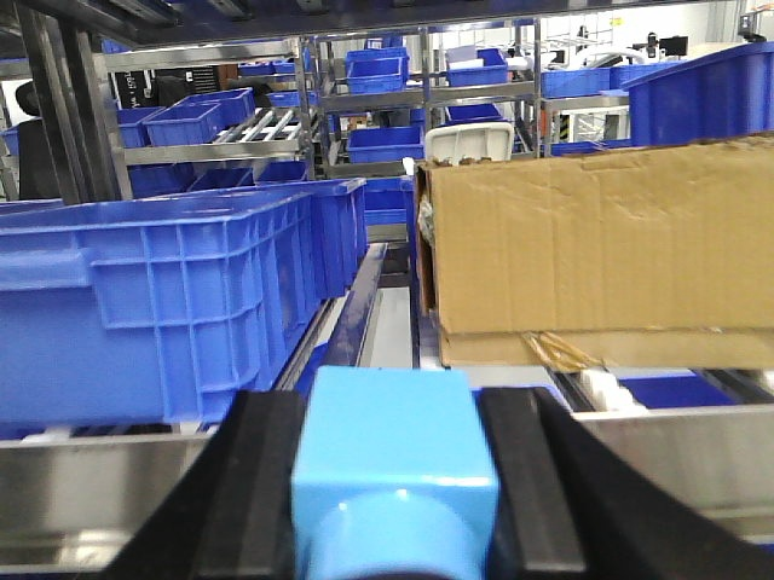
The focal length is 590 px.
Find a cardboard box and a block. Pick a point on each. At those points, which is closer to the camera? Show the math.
Cardboard box: at (593, 255), depth: about 51.2 cm
Block: at (394, 476), depth: about 8.6 cm
Comparison: 8.6 < 51.2
Closer: block
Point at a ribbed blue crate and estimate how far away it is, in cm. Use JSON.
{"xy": [183, 290], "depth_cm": 43.7}
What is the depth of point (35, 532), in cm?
40.6
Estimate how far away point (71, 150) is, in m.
1.040
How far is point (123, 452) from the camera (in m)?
0.395
